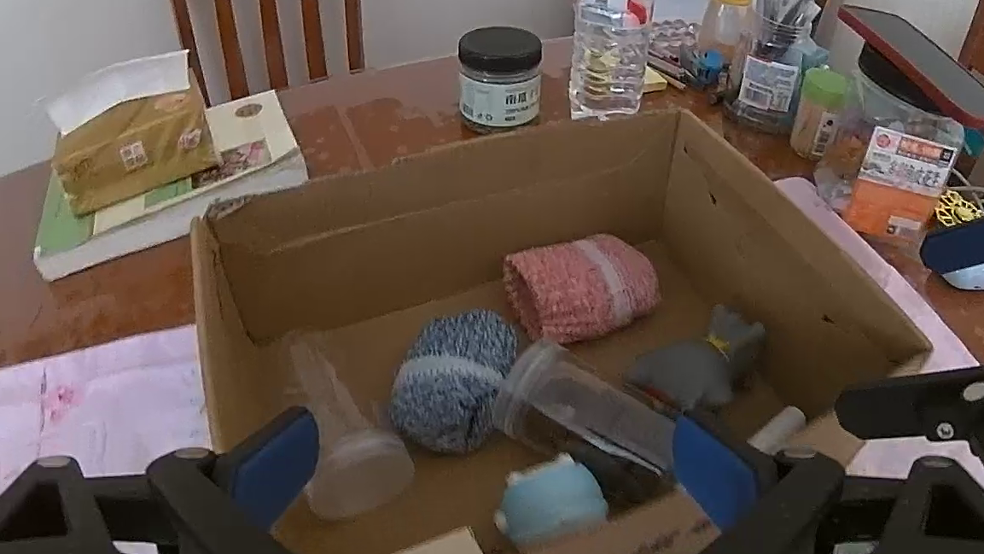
Question: Using a camera frame where z increases straight out from the lens, is the z value of the pale blue toy larger than that of the tissue pack?
Answer: No.

Question: If we keep only the pixel columns to the right of the pink knitted roll at pixel (582, 282)'s center, is the tissue pack's center kept?
Answer: No.

Question: Moving the dark-lidded jar only sideways to close the gap with the tissue pack, does it go left or right?
Answer: Left.

